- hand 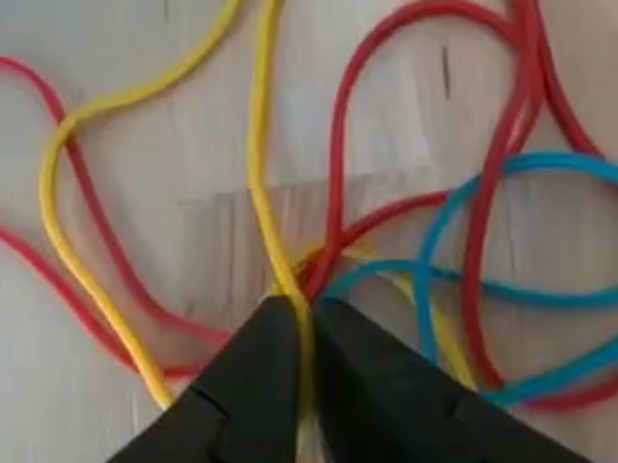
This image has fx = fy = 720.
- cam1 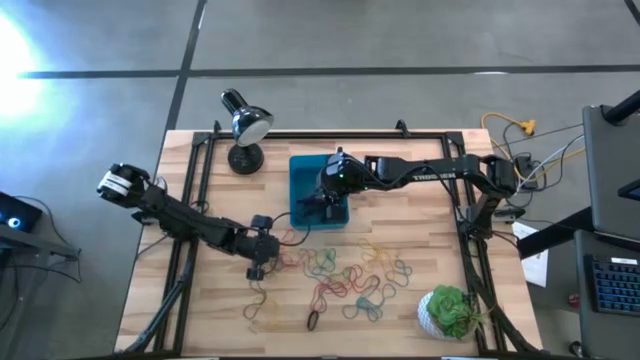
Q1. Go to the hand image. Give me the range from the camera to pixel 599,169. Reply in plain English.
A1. The distance between the lens and pixel 599,169 is 0.116 m.

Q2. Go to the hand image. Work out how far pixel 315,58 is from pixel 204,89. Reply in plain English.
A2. The segment joining pixel 315,58 and pixel 204,89 has a length of 0.020 m.

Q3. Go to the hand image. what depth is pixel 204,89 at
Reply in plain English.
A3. Looking through the camera, pixel 204,89 is about 0.123 m away.

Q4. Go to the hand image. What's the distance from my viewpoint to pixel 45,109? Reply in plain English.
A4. Pixel 45,109 is at a depth of 0.125 m.

